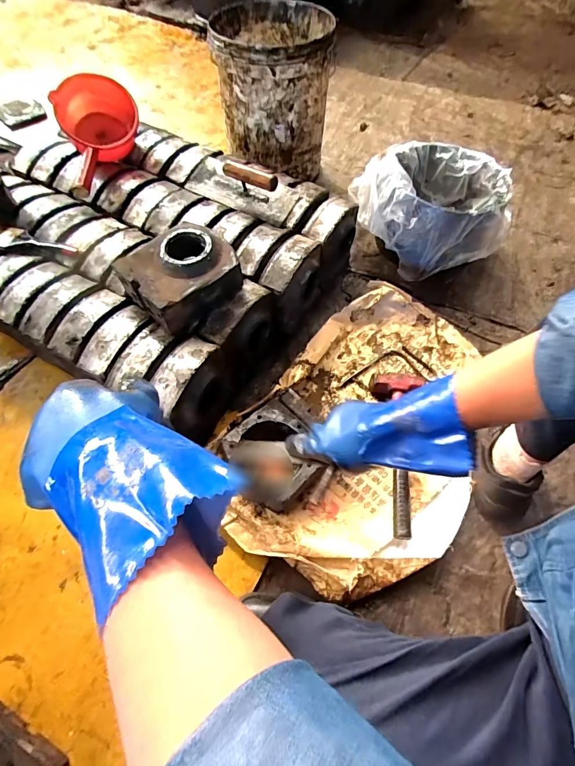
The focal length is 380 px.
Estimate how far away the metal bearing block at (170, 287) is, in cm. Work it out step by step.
Edge pixels: (140, 307), (222, 239)
True size ≈ 19.9 cm
Size in the image = √((222 − 140)² + (307 − 239)²) = 107 px
Depth = focal length × true size ÷ size in the image = 380 × 19.9 ÷ 107 = 70.7 cm
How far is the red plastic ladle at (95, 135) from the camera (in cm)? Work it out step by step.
Edge pixels: (58, 85), (88, 194)
True size ≈ 26.2 cm
Size in the image = √((88 − 58)² + (194 − 85)²) = 113 px
Depth = focal length × true size ÷ size in the image = 380 × 26.2 ÷ 113 = 88.1 cm
